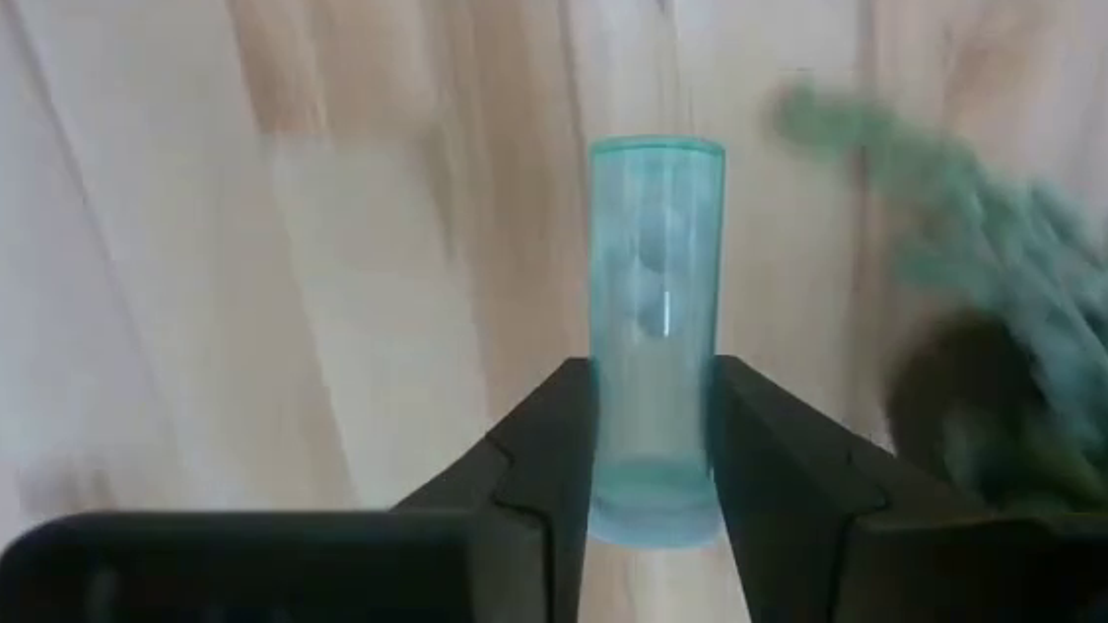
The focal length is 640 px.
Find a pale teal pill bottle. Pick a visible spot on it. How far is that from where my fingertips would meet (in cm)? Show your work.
Where the fingertips would meet: pixel (653, 382), depth ≈ 10.9 cm
Pale teal pill bottle: pixel (655, 338), depth ≈ 9.7 cm
Ahead = object depth - fingertip depth = 9.7 - 10.9 = -1.2 cm
Right of the fingertips ≈ -0.1 cm
Down from the fingertips ≈ -0.9 cm
Distance = sqrt(ahead^2 + right^2 + down^2) = sqrt((-1.2)^2 + (-0.1)^2 + (-0.9)^2) = 1.5 cm
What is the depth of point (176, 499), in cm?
18.2
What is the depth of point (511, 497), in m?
0.061
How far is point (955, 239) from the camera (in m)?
0.172
